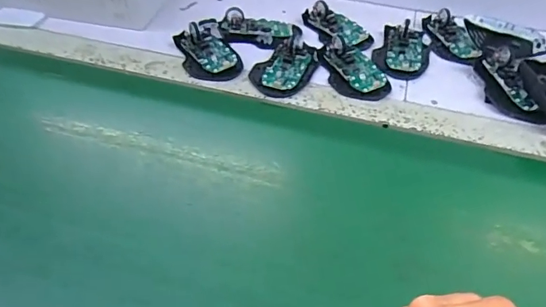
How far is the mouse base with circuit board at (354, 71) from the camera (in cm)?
56.7
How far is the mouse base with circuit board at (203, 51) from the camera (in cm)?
58.8
